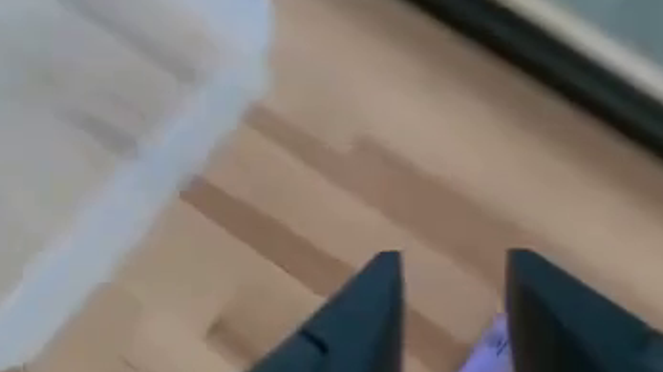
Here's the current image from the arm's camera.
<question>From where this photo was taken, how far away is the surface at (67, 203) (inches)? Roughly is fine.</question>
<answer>11 in</answer>
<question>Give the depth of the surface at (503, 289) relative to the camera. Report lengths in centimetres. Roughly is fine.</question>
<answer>27 cm</answer>
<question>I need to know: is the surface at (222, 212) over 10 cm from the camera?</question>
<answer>yes</answer>
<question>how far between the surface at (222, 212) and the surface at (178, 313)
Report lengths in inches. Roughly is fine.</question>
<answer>2 in</answer>
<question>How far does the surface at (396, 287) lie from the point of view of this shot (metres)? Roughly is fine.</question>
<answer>0.09 m</answer>
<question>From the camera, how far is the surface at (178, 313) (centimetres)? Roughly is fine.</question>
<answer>27 cm</answer>
